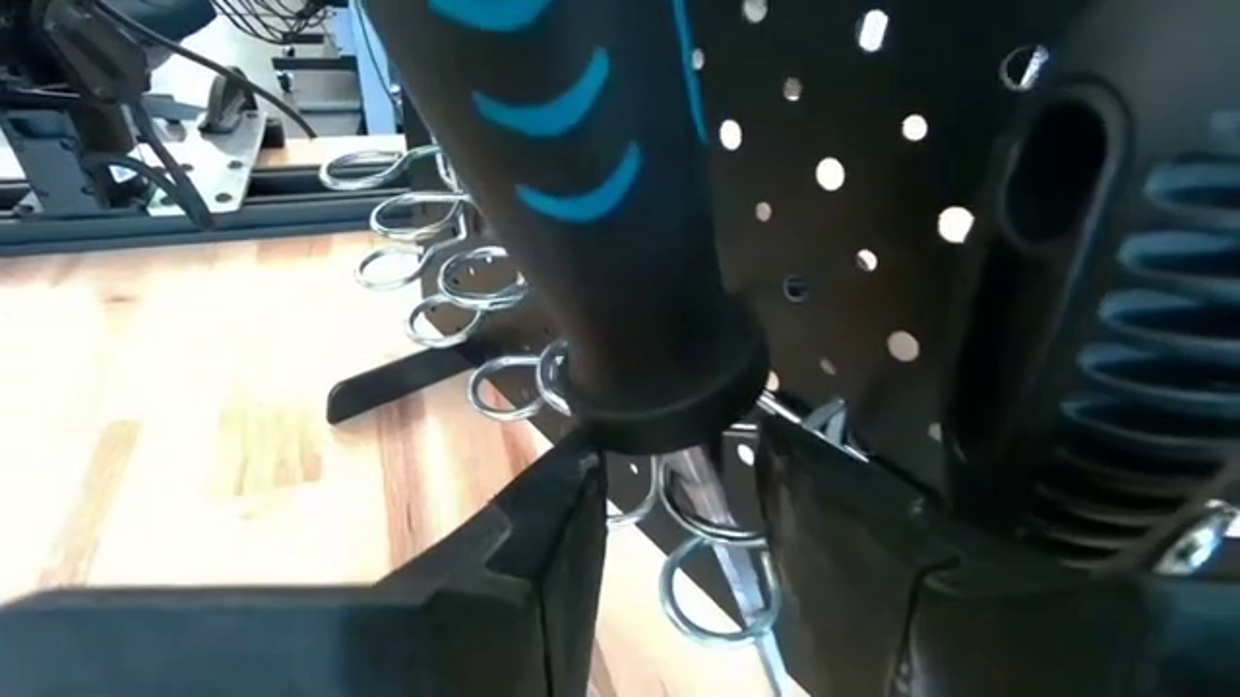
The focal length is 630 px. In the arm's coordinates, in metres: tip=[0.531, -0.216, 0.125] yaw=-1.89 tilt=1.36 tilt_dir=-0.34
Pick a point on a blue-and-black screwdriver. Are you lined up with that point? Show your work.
Blue-and-black screwdriver: at (580, 194)
Spot straight below the gripper: (677, 452)
Offset right in the image ≈ -0.019 m
Offset up in the image ≈ -0.015 m (measured in the arm's xy plane; from this camera angle, the point appears above the landing spot)
Image right, in the arm's axes = (cos(yaw), sin(yaw)) = (cos(-1.89), sin(-1.89)) = (-0.314, -0.949)
Image up, in the arm's axes = (-sin(yaw), cos(yaw)) = (0.949, -0.314)
Move = offset right · image right + offset up · image up = -0.019 · (-0.314, -0.949) + (-0.015) · (0.949, -0.314) = (-0.008, 0.023) m
Target = tip + move = (0.531, -0.216) + (-0.008, 0.023) = (0.523, -0.193) m
Distance to move = √((-0.008)² + 0.023²) = 0.024 m
Lined up (within 0.02 m)? 0.024 ≥ 0.02, so no
